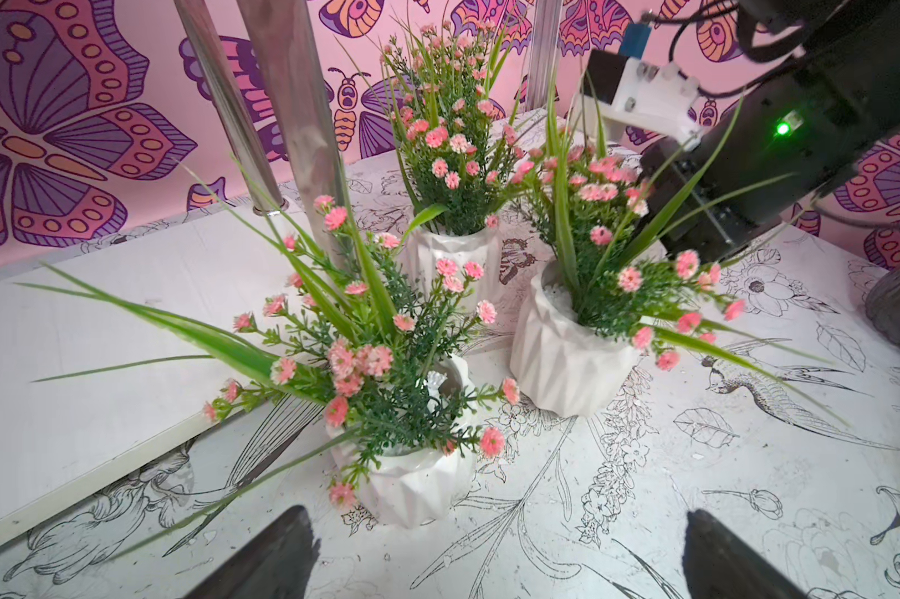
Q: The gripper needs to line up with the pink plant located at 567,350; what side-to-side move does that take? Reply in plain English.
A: The side offset from the fingertips to the pink plant located at 567,350 works out to 44mm to the right.
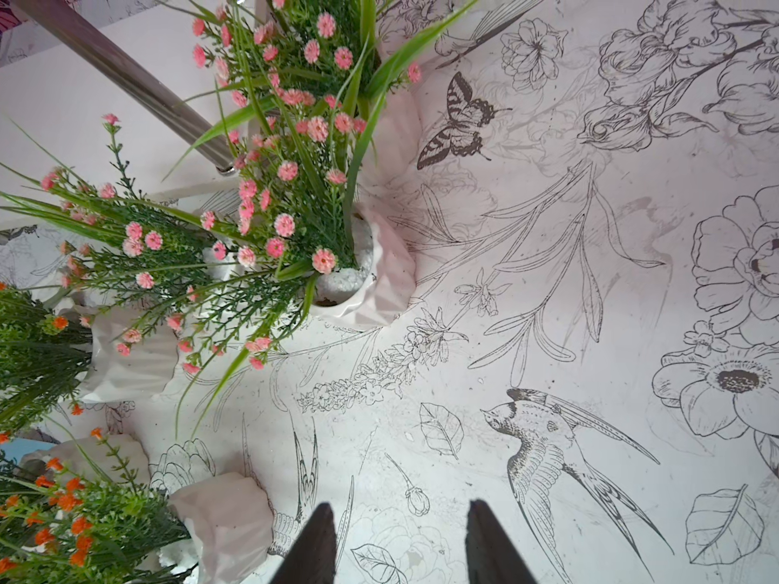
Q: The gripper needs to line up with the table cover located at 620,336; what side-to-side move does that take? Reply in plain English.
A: The side offset from the fingertips to the table cover located at 620,336 works out to 164mm to the right.
